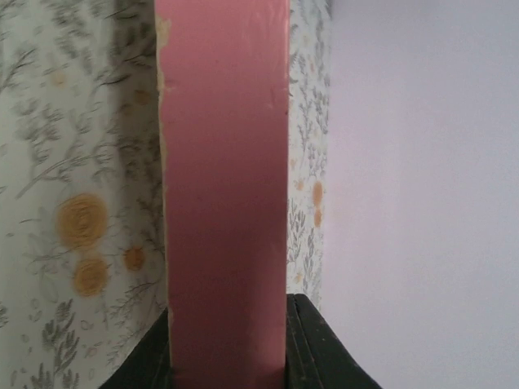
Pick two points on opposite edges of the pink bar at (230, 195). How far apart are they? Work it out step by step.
Real size ≈ 2.4 cm
Endpoints: (165, 195), (286, 195)
Size in the image = 286 − 165 = 121 px
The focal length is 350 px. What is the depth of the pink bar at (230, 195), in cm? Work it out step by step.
Depth = focal length × real size ÷ size in the image = 350 × 2.4 ÷ 121 = 6.9 cm
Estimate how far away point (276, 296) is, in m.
0.073
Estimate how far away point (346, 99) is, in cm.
55.9
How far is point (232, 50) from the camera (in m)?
0.067
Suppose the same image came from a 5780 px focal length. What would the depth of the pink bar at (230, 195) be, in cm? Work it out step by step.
Depth = focal length × real size ÷ size in the image = 5780 × 2.4 ÷ 121 = 114.6 cm
